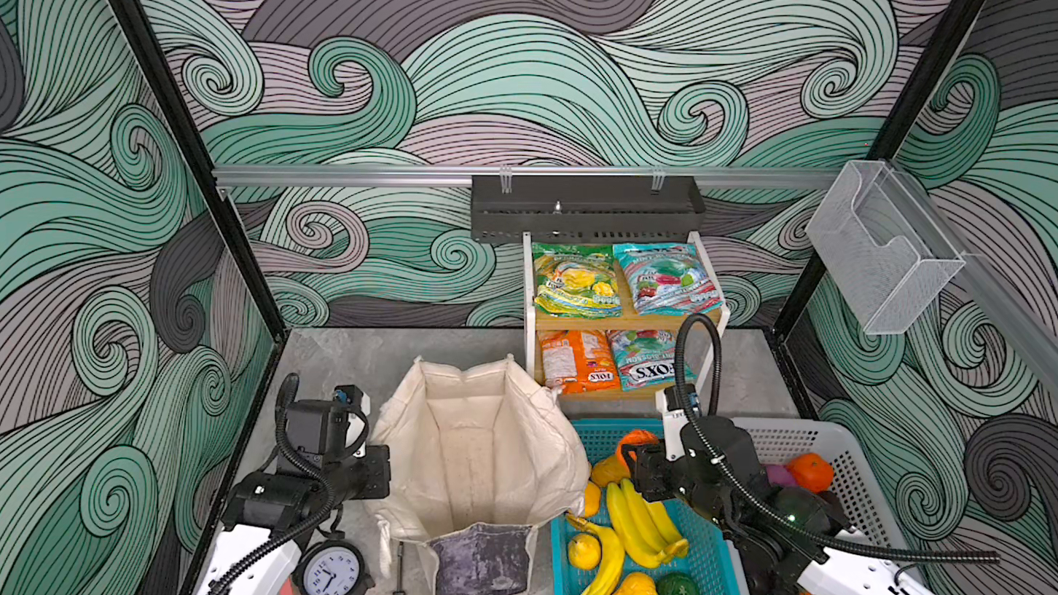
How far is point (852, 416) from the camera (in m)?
1.042
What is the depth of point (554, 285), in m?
0.788
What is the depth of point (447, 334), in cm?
123.8
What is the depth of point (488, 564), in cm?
73.7
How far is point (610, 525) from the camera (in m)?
0.907
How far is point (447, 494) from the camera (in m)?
0.947
